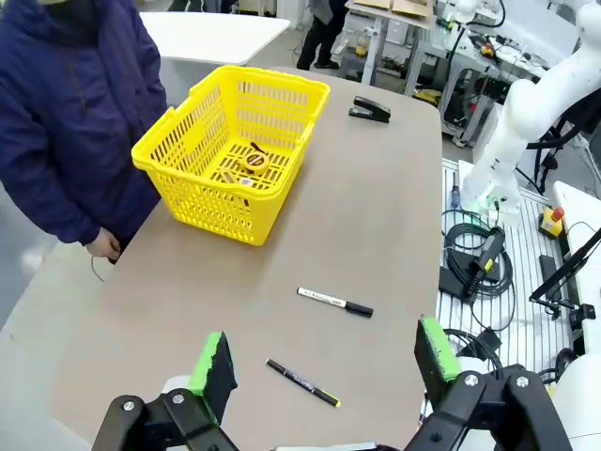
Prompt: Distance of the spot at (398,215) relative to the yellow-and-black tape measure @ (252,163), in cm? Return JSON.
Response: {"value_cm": 34.3}

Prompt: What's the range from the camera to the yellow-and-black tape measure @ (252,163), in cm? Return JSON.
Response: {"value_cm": 74.1}

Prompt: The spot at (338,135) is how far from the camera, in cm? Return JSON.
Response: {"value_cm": 87.1}

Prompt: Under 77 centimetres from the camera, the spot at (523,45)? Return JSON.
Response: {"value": false}

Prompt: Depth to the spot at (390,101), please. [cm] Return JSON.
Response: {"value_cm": 102.1}

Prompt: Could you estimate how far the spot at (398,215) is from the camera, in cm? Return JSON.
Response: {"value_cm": 72.2}

